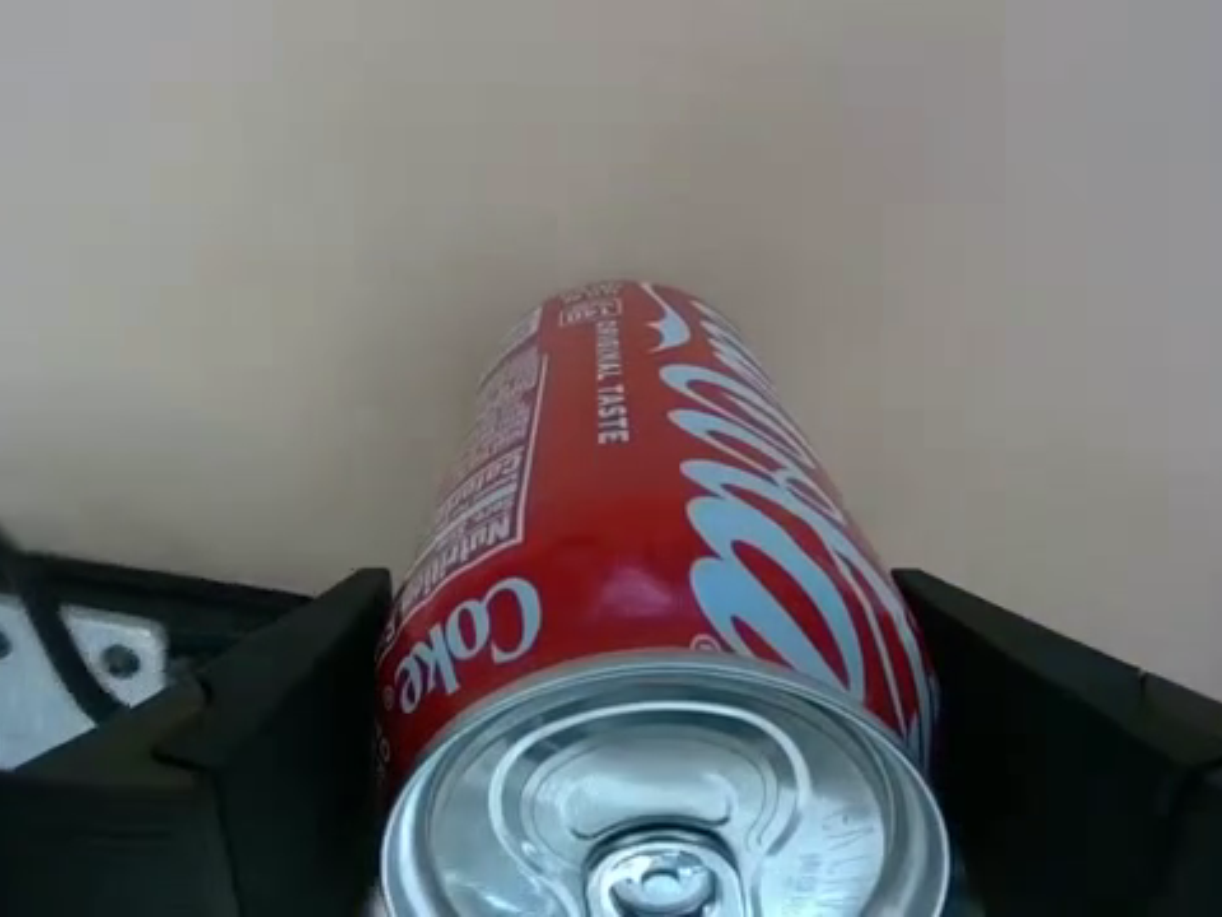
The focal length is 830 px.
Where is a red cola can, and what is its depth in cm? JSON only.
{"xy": [650, 635], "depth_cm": 7.4}
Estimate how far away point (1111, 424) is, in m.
0.198
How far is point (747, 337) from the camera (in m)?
0.183
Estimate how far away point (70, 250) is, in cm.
16.7
